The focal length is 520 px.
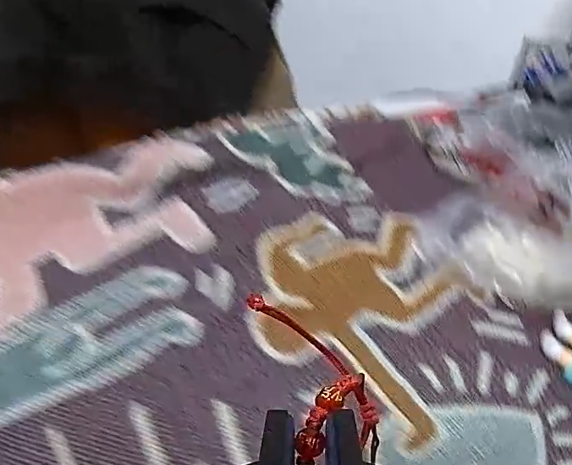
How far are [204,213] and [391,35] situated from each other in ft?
2.74

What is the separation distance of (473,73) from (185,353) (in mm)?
837

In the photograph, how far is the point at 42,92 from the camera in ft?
1.67

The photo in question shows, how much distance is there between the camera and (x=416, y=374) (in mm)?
301

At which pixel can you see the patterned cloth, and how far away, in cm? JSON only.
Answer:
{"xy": [98, 377], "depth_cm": 27.6}

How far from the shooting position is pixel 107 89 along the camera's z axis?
1.795 ft

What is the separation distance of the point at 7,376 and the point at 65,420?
0.164ft

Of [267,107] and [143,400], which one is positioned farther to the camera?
[267,107]

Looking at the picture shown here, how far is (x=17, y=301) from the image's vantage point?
0.31 metres

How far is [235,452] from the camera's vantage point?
251 mm

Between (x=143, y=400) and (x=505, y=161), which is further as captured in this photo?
(x=505, y=161)

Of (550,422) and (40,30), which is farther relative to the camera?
(40,30)

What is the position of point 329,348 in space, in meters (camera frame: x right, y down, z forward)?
(0.026, 0.070, 0.309)

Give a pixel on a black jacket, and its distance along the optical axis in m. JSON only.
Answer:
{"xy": [81, 30], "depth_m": 0.521}

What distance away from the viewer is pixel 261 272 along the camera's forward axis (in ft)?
1.16

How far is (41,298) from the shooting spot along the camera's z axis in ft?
1.03

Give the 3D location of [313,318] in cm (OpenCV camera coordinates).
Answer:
(1.7, 5.4, 32.7)

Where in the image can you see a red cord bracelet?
(328,397)

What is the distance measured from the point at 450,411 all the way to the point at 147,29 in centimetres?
49.0

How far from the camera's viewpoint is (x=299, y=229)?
15.48 inches
